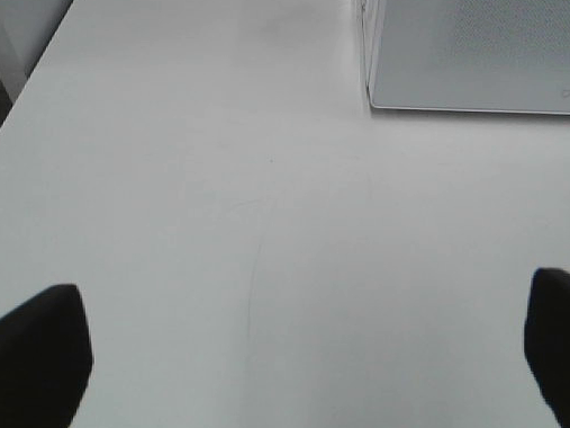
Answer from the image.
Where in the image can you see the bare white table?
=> (233, 206)
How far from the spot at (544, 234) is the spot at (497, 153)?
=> 93 mm
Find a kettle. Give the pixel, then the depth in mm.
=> can't see any kettle
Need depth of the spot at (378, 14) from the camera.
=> 460 mm
